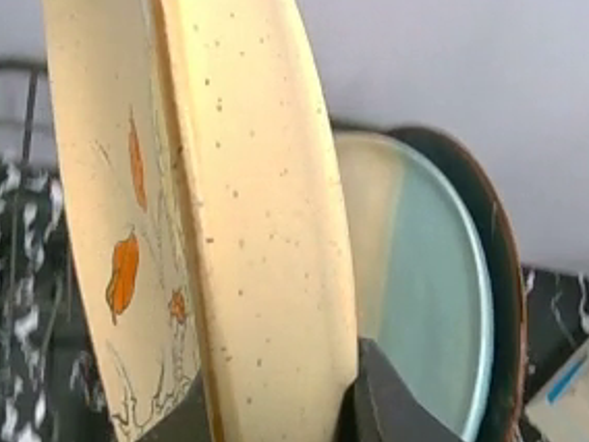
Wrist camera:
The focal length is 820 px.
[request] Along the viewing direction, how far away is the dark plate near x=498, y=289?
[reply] Estimated at 0.308 meters.
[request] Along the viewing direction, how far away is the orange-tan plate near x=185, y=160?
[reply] Estimated at 0.089 meters.
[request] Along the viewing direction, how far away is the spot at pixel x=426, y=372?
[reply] Estimated at 0.317 meters.
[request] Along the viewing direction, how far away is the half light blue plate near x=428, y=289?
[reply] Estimated at 0.331 meters.
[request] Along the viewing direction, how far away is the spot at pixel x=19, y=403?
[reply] Estimated at 0.417 meters.
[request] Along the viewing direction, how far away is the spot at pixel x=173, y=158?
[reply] Estimated at 0.090 meters.
